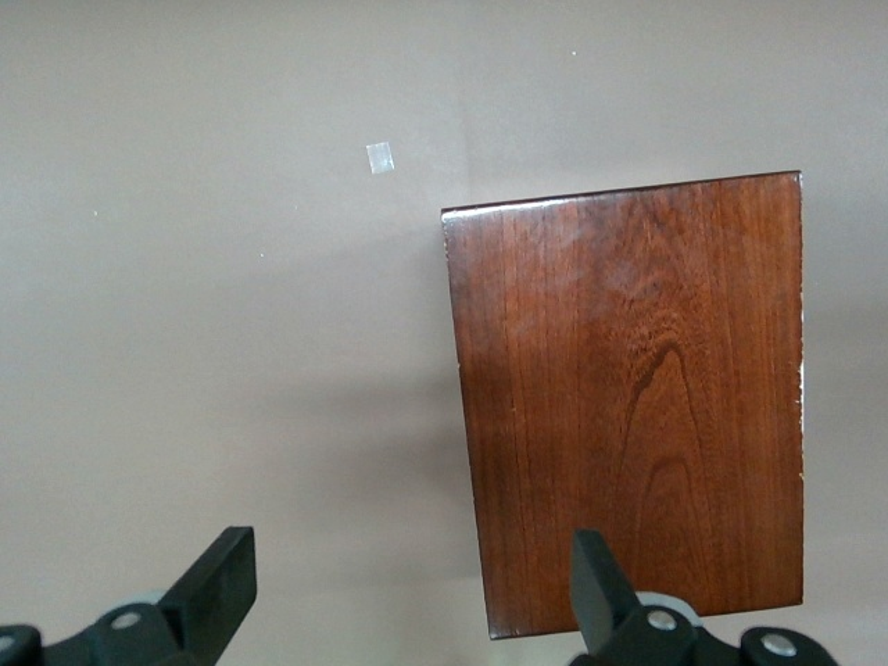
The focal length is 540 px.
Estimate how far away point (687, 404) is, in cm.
40.1
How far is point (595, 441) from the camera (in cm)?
40.4
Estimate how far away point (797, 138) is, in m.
0.57
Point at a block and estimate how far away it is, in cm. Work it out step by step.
Position in the image: (627, 319)
Opposite edges: (467, 424), (801, 388)
Apparent size = √((801 − 467)² + (424 − 388)²) = 336 px
True size ≈ 25.2 cm
Distance = focal length × true size / apparent size = 540 × 25.2 / 336 = 40.5 cm
